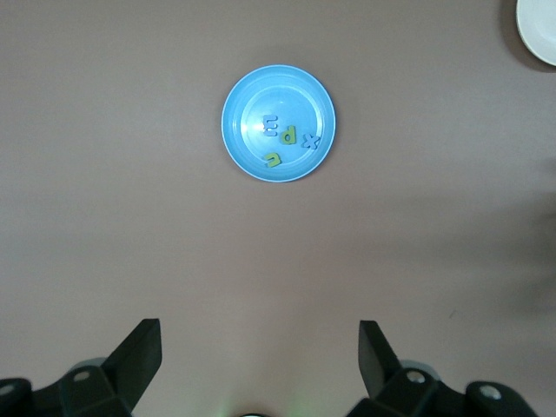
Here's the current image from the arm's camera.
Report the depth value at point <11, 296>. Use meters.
Around 0.704 m.
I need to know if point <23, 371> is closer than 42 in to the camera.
Yes.
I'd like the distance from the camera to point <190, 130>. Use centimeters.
Close to 61.9 cm.
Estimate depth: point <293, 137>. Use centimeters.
It's about 60.2 cm away.
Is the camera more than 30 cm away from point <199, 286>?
Yes.
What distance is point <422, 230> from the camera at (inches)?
Depth: 24.5 in.
